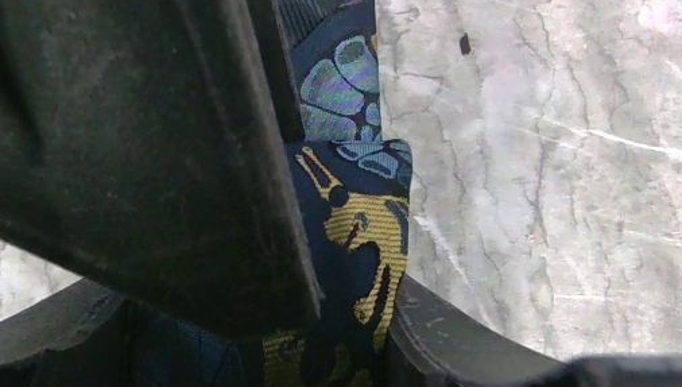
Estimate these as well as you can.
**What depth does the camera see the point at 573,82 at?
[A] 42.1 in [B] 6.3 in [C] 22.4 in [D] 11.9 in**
[B] 6.3 in

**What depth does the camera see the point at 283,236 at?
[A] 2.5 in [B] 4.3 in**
[A] 2.5 in

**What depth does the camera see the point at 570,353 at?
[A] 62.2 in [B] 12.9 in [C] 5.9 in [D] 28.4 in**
[C] 5.9 in

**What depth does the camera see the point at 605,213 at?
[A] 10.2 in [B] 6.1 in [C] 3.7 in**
[B] 6.1 in

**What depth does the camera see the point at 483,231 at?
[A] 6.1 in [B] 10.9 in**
[A] 6.1 in

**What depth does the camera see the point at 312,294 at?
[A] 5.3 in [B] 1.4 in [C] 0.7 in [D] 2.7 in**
[D] 2.7 in

